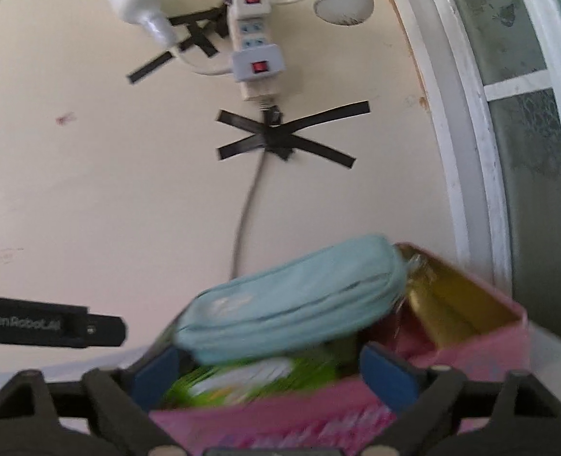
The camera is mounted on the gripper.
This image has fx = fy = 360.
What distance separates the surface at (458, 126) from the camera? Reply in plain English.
I'd say 0.472m.
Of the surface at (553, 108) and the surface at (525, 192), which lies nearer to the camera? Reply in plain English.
The surface at (553, 108) is nearer.
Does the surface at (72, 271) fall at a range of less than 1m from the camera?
yep
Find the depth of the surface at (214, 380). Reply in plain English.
It's about 0.253m away.
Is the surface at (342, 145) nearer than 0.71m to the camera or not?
yep
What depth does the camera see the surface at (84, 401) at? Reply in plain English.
Somewhere near 0.075m.
